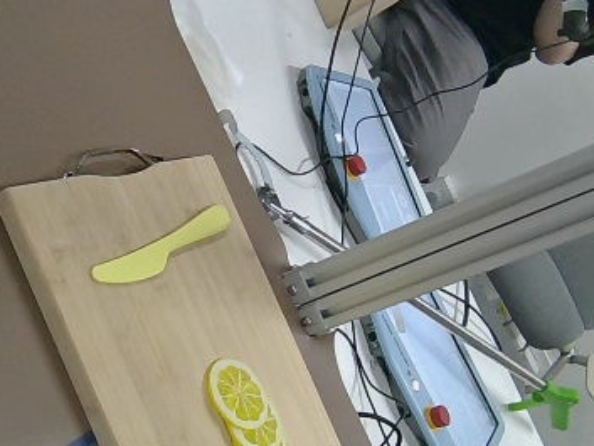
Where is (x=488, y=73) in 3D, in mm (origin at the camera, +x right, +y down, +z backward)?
(396, -310, -1667)

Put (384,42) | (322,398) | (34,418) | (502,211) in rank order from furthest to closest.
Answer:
(384,42)
(322,398)
(502,211)
(34,418)

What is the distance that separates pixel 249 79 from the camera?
3.485 feet

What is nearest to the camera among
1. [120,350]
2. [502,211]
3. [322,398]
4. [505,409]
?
[120,350]

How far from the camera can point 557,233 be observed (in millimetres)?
618

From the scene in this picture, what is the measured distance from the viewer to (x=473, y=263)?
652 mm

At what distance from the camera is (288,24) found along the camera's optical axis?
48.28 inches

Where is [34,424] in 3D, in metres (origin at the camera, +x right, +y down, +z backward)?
(-0.161, 0.124, -0.463)

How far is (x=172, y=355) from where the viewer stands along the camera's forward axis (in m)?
0.558

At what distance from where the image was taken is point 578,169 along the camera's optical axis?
60.4 centimetres

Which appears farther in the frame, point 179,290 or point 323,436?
point 323,436

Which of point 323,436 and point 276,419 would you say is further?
point 323,436

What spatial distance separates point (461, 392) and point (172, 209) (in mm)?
682

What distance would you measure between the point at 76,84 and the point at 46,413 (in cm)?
27.1

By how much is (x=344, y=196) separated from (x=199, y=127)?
412mm

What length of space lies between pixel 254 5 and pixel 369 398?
0.589m

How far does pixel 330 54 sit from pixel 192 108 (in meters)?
0.620

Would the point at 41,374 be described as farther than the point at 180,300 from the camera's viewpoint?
No

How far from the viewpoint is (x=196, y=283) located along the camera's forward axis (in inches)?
24.12

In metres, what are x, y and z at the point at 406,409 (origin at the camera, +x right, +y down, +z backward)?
(0.144, 0.247, -1.026)

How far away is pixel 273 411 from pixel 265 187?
404 mm

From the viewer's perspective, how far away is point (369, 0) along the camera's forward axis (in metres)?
1.313

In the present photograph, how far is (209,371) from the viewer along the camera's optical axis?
584 mm
